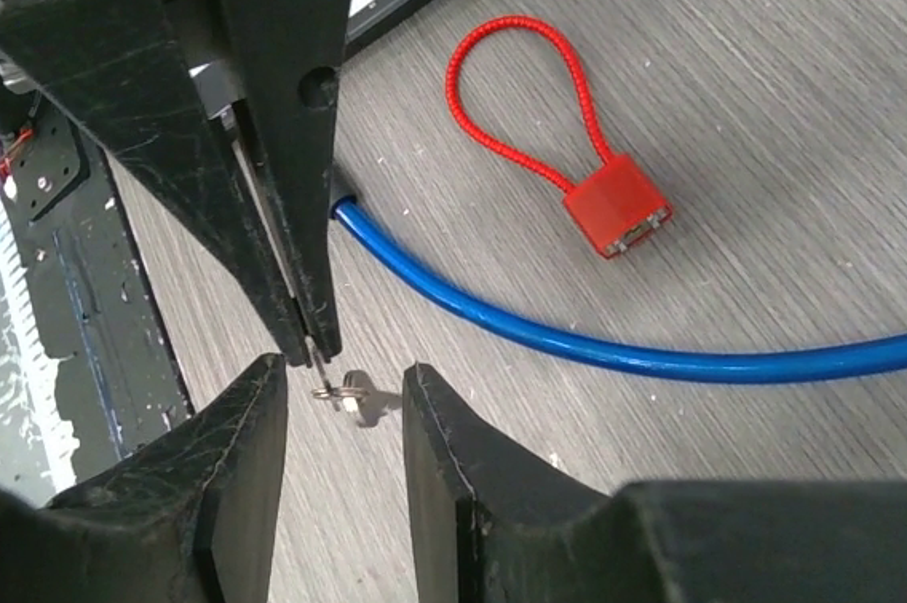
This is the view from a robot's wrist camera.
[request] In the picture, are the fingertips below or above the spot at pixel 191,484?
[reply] In the picture, the fingertips are above the spot at pixel 191,484.
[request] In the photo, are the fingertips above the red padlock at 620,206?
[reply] No.
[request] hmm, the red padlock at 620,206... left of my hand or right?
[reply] From what I can see, right.
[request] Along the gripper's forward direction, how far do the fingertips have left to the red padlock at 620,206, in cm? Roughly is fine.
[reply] I'd say 13 centimetres.
